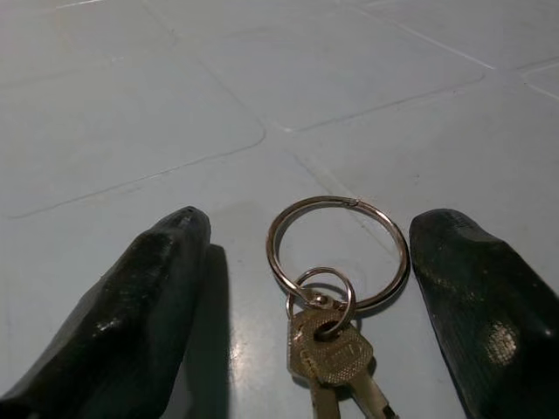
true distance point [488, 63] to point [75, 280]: 20.8 centimeters
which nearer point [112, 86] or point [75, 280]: point [75, 280]
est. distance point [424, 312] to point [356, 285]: 1.9 centimeters
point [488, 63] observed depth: 18.0 centimeters
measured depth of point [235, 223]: 11.8 centimeters
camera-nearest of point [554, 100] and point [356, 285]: point [356, 285]
